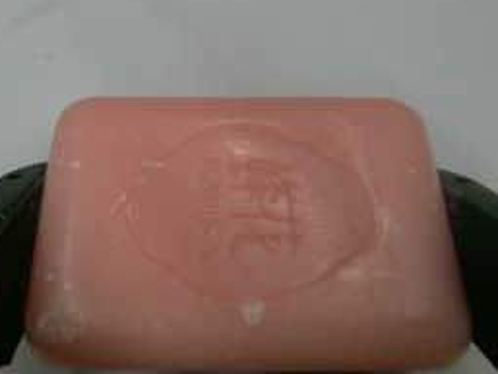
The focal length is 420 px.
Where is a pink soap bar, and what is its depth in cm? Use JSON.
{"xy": [245, 241], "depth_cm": 7.4}
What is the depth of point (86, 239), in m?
0.075
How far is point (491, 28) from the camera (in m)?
0.133
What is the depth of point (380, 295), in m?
0.071
